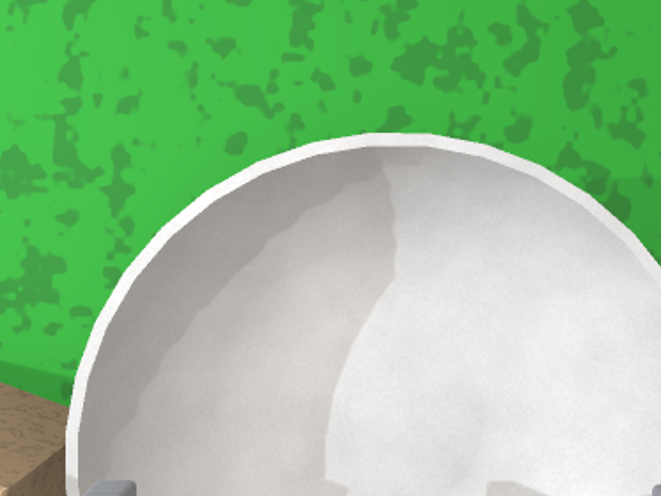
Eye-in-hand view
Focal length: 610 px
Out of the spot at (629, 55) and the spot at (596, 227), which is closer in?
spot at (596, 227)

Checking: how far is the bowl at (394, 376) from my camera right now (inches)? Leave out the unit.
7.2

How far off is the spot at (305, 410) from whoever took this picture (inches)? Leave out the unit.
7.2

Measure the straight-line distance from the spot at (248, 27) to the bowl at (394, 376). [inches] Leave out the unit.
4.5

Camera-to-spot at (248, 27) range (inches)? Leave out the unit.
7.4

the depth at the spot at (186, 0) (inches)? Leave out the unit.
7.4

